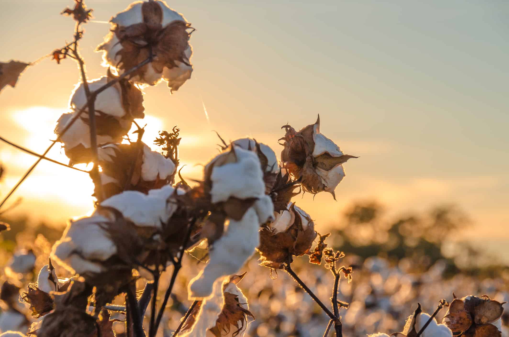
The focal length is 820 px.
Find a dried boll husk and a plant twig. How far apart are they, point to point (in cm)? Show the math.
Dried boll husk: pixel (313, 159), depth ≈ 61.3 cm
Plant twig: pixel (309, 291), depth ≈ 61.0 cm
Offset across the image ≈ 9.9 cm
Depth offset = 61.3 - 61.0 = 0.3 cm
Distance = √(offset across the image² + depth offset²) = √(9.9² + 0.3²) = 9.9 cm
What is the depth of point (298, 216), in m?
0.625
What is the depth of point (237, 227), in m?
0.410
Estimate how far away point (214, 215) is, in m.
0.419
